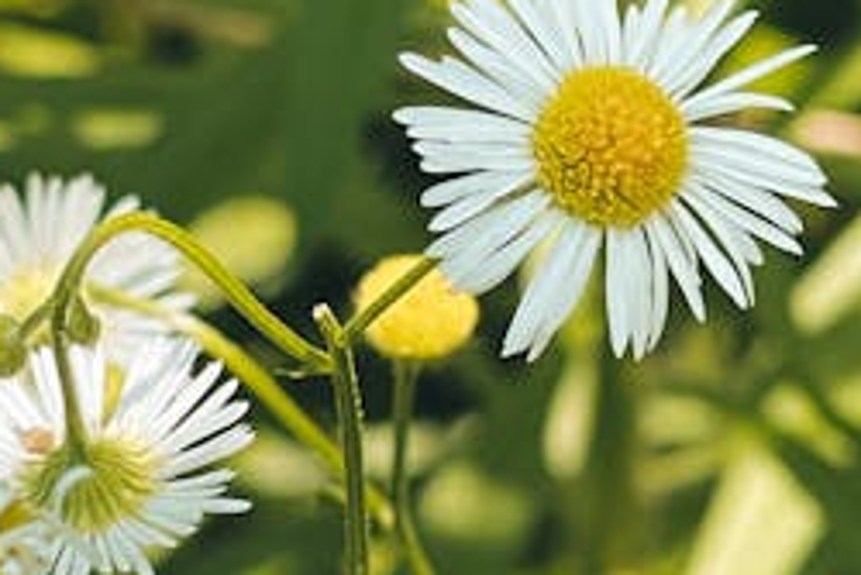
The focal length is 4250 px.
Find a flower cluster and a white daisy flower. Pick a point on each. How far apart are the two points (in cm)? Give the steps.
Flower cluster: at (91, 421), depth ≈ 17.7 cm
White daisy flower: at (600, 149), depth ≈ 16.6 cm
Gap across the image ≈ 2.3 cm
Depth gap = 17.7 − 16.6 = 1.1 cm
Straight-line distance = √(gap across the image² + depth gap²) = √(2.3² + 1.1²) = 2.5 cm
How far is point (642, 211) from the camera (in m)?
0.167
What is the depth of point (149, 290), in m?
0.187
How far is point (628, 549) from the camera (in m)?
0.295
